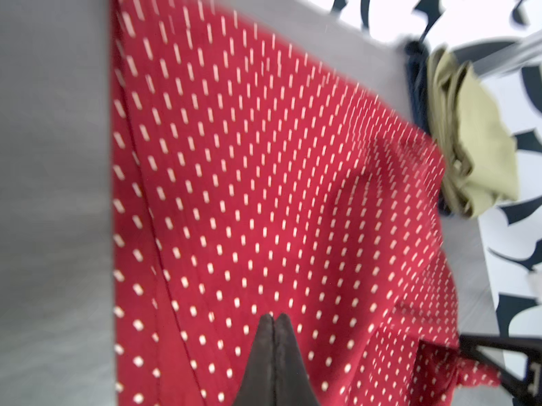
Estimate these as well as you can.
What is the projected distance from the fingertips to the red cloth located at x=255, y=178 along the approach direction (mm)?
98 millimetres
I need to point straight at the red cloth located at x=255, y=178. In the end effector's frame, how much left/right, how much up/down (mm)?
10 millimetres to the left and 23 millimetres up
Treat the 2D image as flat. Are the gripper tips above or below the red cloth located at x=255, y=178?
below
